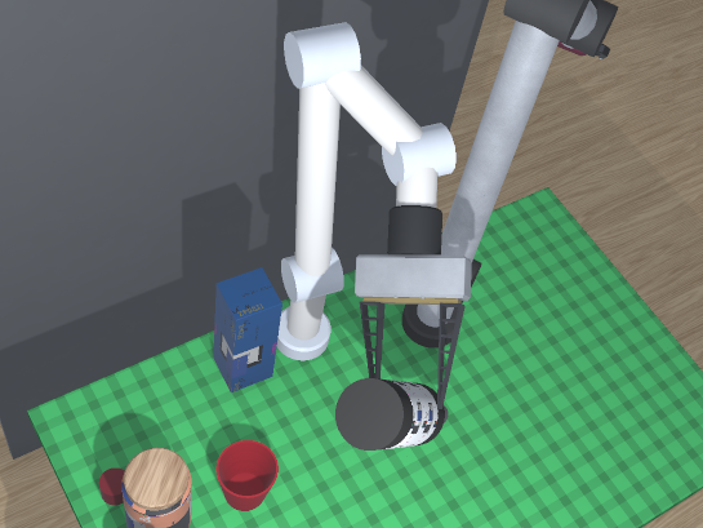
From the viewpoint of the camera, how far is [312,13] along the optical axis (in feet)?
5.283

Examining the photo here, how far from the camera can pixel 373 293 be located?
1.252 m

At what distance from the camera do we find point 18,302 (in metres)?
1.787

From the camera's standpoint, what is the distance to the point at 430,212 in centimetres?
123.8

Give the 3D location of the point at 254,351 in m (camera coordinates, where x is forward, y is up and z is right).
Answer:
(1.480, -0.125, -0.138)

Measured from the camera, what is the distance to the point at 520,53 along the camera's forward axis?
1.171 m

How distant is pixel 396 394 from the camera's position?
3.572 feet

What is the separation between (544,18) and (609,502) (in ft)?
2.508

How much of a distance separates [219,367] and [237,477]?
0.174 metres

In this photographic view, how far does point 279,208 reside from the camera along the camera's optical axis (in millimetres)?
1997

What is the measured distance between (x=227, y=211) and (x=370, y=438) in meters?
0.900

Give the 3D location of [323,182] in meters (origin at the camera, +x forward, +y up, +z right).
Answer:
(1.322, 0.104, -0.036)

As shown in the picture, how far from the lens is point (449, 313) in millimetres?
1599

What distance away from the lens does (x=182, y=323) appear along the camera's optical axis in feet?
7.022

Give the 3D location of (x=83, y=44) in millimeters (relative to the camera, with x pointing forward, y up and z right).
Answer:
(1412, 297, -364)

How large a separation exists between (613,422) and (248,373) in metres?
0.572

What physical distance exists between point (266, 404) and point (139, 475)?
0.283 meters

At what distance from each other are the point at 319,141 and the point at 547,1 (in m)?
0.330
